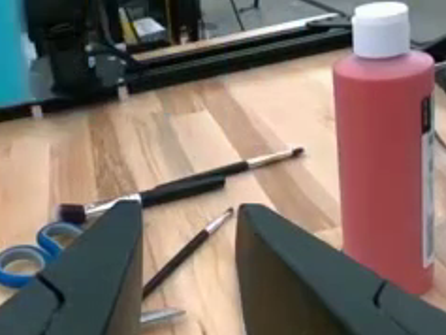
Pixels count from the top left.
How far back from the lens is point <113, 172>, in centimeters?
56.3 centimeters
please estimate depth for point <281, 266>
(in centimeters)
8.4 centimeters
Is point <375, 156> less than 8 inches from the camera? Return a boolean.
false
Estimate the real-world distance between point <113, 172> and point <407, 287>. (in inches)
11.5 inches
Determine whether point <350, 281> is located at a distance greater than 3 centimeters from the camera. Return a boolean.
true
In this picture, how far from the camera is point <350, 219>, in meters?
0.358 meters
